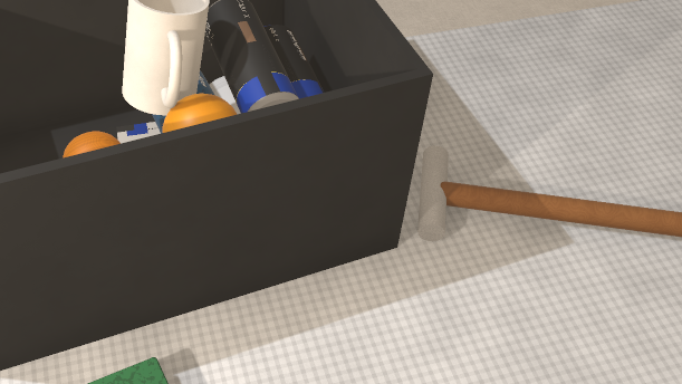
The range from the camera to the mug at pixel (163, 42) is 67.9 centimetres.
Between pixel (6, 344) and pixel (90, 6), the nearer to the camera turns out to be pixel (6, 344).
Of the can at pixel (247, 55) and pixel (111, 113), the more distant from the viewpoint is pixel (111, 113).
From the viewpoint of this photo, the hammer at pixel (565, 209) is 82.9 centimetres away.
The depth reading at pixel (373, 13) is 69.7 centimetres.
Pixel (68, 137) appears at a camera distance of 87.3 centimetres.
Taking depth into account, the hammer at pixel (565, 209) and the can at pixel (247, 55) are 35.3 centimetres apart.
